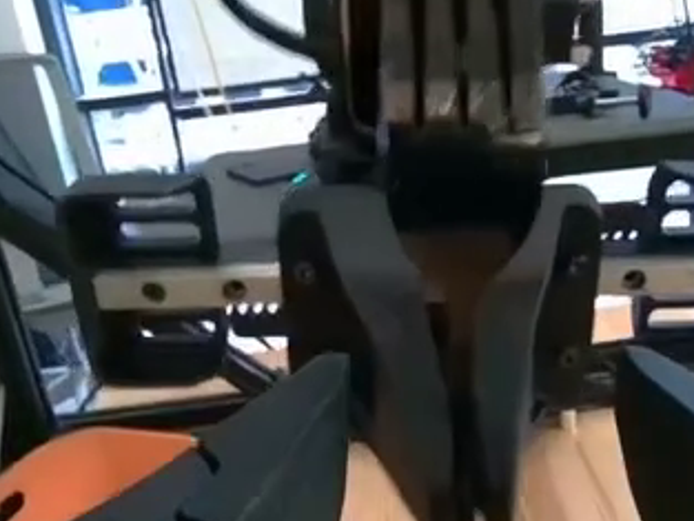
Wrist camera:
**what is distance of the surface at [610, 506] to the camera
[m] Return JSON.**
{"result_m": 0.45}

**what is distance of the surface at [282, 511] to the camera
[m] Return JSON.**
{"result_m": 0.07}

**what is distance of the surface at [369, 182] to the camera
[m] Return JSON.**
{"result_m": 0.19}

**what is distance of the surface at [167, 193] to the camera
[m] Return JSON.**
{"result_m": 0.18}

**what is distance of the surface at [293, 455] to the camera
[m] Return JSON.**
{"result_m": 0.07}

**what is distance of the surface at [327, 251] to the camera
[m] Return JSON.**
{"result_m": 0.16}

